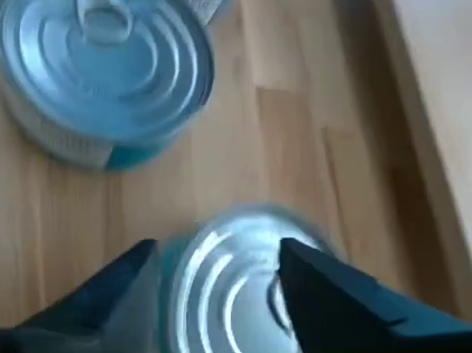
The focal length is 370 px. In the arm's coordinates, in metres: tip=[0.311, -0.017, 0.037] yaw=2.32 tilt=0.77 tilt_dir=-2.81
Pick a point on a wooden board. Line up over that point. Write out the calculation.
Wooden board: at (462, 33)
Spot straight below the gripper: (169, 271)
Gap right in the picture ~ 0.180 m
Gap up in the picture ~ 0.152 m
Picture right, in the arm's axes = (cos(yaw), sin(yaw)) = (cos(2.32), sin(2.32)) = (-0.681, 0.732)
Picture up, in the arm's axes = (-sin(yaw), cos(yaw)) = (-0.732, -0.681)
Move = gap right * picture right + gap up * picture up = 0.180 * (-0.681, 0.732) + 0.152 * (-0.732, -0.681) = (-0.234, 0.028) m
Target = tip + move = (0.311, -0.017) + (-0.234, 0.028) = (0.077, 0.011) m
Length of the move = sqrt((-0.234)**2 + 0.028**2) = 0.236 m
Lined up already (within 0.02 m)? 0.236 >= 0.02, so no
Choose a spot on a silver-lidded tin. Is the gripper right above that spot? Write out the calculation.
Silver-lidded tin: at (103, 49)
Spot straight below the gripper: (169, 271)
Gap right in the picture ~ -0.038 m
Gap up in the picture ~ 0.079 m
Picture right, in the arm's axes = (cos(yaw), sin(yaw)) = (cos(2.32), sin(2.32)) = (-0.681, 0.732)
Picture up, in the arm's axes = (-sin(yaw), cos(yaw)) = (-0.732, -0.681)
Move = gap right * picture right + gap up * picture up = -0.038 * (-0.681, 0.732) + 0.079 * (-0.732, -0.681) = (-0.032, -0.082) m
Target = tip + move = (0.311, -0.017) + (-0.032, -0.082) = (0.279, -0.099) m
Length of the move = sqrt((-0.032)**2 + (-0.082)**2) = 0.088 m
Lined up (within 0.02 m)? 0.088 >= 0.02, so no
